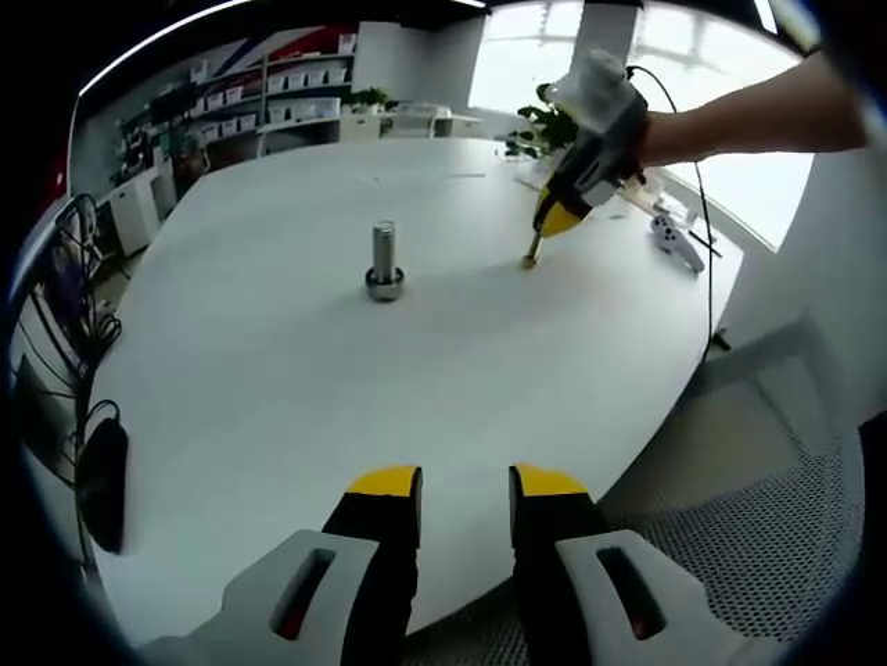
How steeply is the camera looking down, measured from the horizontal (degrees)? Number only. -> 45
